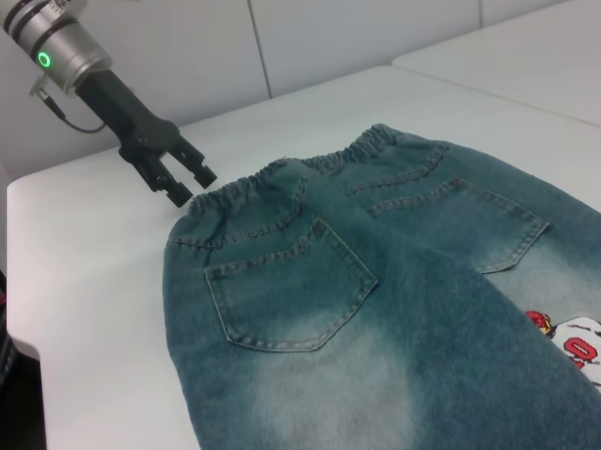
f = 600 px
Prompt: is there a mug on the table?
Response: no, there's no mug to be seen on the table.

Prompt: How much distance lies between the waist near (287,175) and the spot at pixel (141,397), point to point? Roughly is fine.
Response: Straight line: 272 mm.

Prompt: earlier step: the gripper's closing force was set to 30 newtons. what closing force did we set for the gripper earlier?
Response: it was set to 30 newtons.

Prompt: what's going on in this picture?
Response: a robot arm with a black gripper is next to a pair of faded blue denim bottoms with an elastic waistband, lying on a white table.

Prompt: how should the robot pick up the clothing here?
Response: pinch the gathered edge at the top gently and lift slowly so the fabric doesn't slip or bunch up.

Prompt: distance from camera to the waist near (287,175)? Roughly is fine.
Response: 598 mm.

